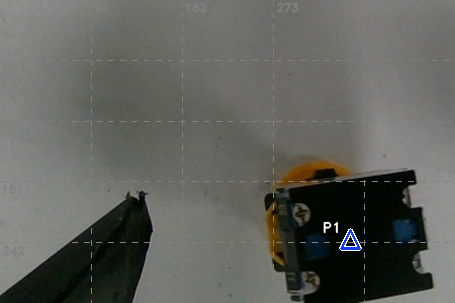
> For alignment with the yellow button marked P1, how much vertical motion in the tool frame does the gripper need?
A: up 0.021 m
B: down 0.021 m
B
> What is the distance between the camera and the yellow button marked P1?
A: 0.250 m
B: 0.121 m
B
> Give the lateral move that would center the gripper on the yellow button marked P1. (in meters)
right 0.003 m
